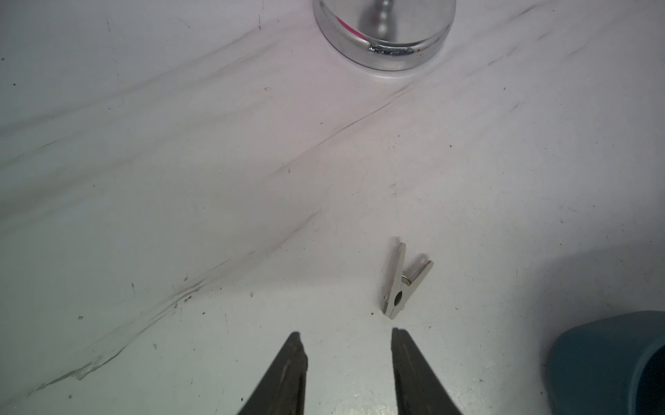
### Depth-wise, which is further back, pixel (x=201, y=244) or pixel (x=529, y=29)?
pixel (x=529, y=29)

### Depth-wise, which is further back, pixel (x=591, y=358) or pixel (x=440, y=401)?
pixel (x=591, y=358)

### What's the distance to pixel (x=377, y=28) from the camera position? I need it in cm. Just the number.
21.5

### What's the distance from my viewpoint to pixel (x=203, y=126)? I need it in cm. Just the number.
20.1

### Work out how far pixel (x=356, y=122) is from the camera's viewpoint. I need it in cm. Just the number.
21.9

